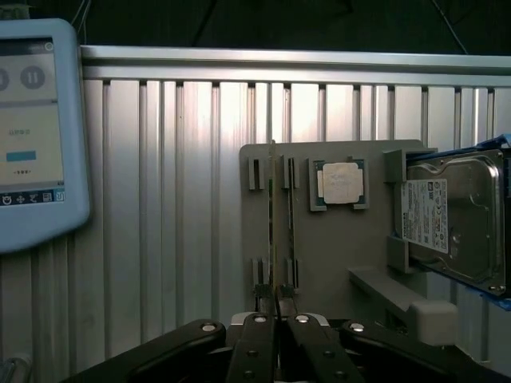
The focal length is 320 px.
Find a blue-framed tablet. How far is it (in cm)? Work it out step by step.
Position in the image: (45, 203)
Opposite edges: (45, 19), (45, 239)
Size in the image = 239 - 19 = 220 px
Actual size ≈ 21.8 cm
Distance from the camera = focal length · actual size / size in the image = 320 · 21.8 / 220 = 31.7 cm
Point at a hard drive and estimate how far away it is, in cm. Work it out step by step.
Position in the image: (455, 193)
Opposite edges: (456, 151), (456, 278)
Size in the image = 278 - 151 = 127 px
Actual size ≈ 10.3 cm
Distance from the camera = focal length · actual size / size in the image = 320 · 10.3 / 127 = 26.0 cm
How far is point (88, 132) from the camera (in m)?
0.341
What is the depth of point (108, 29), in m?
1.156
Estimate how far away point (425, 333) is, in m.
0.215
